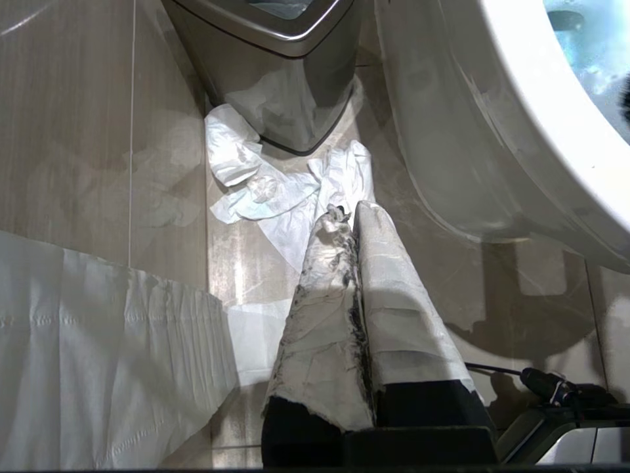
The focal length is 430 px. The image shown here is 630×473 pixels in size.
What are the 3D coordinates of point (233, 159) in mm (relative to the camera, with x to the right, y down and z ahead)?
(-113, -106, 584)

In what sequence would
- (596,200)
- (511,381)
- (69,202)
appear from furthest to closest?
(511,381) > (69,202) > (596,200)

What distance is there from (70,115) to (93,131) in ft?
0.105

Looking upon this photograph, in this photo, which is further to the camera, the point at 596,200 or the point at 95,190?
the point at 95,190

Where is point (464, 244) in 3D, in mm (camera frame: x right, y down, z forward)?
(238, 12, 685)

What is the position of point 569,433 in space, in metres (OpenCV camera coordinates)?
(0.243, 0.188, 0.401)

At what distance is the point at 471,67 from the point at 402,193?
43.6cm

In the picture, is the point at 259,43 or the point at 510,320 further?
the point at 510,320

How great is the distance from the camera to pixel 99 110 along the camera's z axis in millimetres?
378

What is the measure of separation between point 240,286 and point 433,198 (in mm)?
323

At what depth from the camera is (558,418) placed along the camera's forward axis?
16.59 inches

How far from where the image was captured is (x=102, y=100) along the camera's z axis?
38.3 cm

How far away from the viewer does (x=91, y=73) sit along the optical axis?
36.7 centimetres

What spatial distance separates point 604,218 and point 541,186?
0.040m

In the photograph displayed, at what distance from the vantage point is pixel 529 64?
9.10 inches

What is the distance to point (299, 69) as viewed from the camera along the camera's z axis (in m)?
0.469

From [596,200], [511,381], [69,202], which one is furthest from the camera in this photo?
[511,381]

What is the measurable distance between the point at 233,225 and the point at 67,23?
0.324 metres

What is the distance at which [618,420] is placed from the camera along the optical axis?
411mm

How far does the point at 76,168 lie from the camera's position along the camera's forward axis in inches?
13.46

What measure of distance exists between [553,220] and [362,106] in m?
0.515

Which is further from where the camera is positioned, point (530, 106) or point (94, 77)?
point (94, 77)

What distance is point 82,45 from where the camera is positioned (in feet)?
1.161
